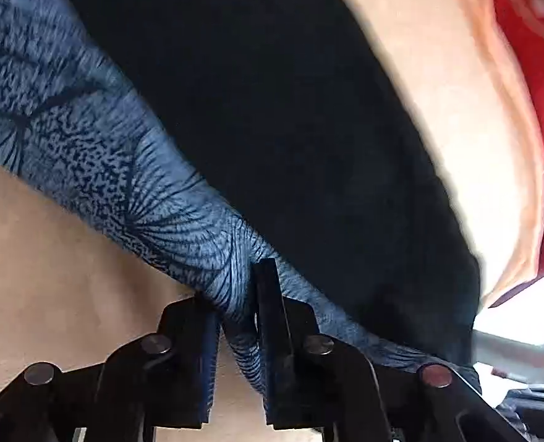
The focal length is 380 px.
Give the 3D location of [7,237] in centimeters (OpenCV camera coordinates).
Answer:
(-10.5, 1.0, 12.6)

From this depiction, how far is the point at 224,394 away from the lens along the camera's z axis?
0.189m

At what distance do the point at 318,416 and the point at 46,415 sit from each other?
0.179 feet

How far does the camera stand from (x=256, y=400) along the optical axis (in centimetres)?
20.4

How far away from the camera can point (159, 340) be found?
8.3cm

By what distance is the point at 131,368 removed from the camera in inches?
2.84

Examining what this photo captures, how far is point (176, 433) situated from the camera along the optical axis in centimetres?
17.8

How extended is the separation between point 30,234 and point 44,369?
8.2cm

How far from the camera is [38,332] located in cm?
13.1

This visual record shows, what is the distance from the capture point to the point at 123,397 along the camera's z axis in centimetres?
6.3

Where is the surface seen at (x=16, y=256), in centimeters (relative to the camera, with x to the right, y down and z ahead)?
(-10.2, 1.7, 12.8)

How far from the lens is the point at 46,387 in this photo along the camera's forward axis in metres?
0.065

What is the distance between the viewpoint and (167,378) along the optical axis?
78mm

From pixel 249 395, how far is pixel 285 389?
13.7 cm

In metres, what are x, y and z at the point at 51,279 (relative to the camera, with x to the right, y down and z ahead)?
(-0.089, 0.027, 0.136)

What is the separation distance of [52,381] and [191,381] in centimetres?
3.1

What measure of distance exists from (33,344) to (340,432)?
12.9cm
